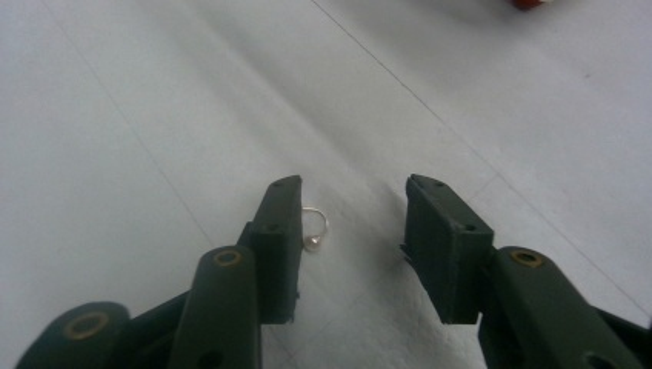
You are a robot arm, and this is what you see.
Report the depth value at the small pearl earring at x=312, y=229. Approximately 11.3 cm.
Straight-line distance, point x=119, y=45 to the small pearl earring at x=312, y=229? Approximately 11.3 cm.
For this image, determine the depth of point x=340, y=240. Approximately 11.1 cm.
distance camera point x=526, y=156 Approximately 12.2 cm.
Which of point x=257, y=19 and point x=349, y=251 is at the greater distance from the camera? Point x=257, y=19.
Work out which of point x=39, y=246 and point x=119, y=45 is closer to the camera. Point x=39, y=246.
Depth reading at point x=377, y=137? Approximately 12.4 cm.
